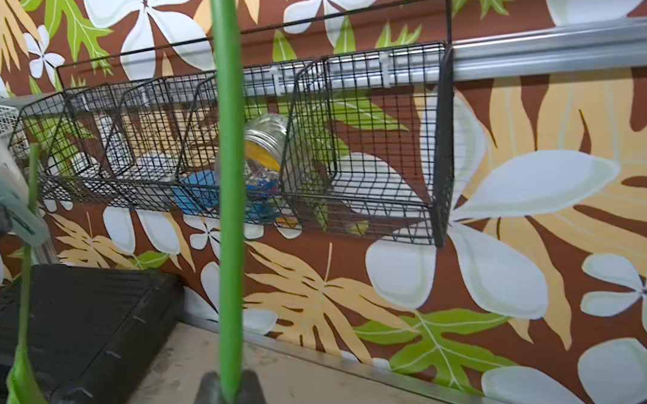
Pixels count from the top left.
distance camera to point (363, 256): 556 millimetres
viewer distance to point (479, 348): 560 millimetres
distance camera to point (337, 396): 567 millimetres
point (417, 72) camera range: 399 millimetres
viewer distance to point (384, 267): 552 millimetres
d(point (337, 396), point (384, 267)): 170 millimetres
point (566, 85) distance from viewpoint: 405 millimetres
point (566, 85) / point (417, 72) distance: 121 millimetres
